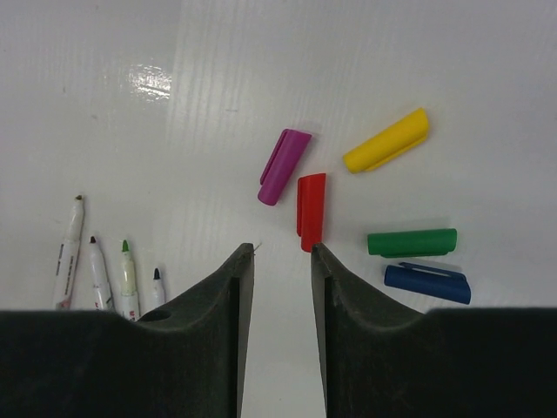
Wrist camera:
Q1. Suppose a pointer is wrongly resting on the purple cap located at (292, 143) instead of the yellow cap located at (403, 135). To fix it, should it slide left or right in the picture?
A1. Right

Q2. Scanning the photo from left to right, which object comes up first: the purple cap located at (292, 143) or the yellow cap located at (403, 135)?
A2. The purple cap

